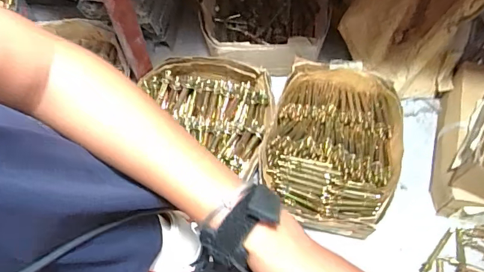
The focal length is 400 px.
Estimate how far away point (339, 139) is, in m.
0.518
